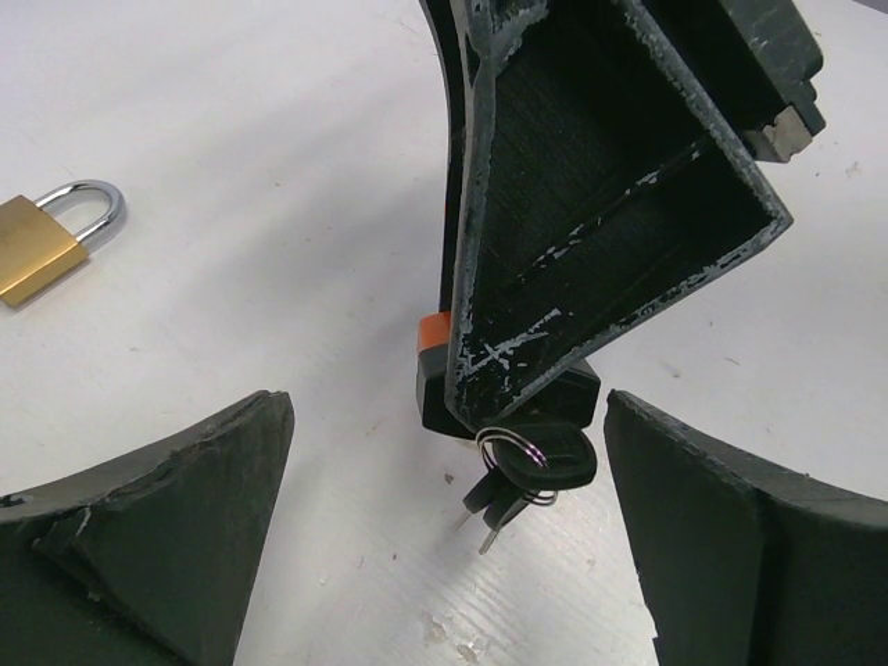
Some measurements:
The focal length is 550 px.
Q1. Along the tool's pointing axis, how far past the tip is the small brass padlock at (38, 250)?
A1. ~9.9 cm

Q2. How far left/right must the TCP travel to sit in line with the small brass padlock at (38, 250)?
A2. Left 18.2 cm

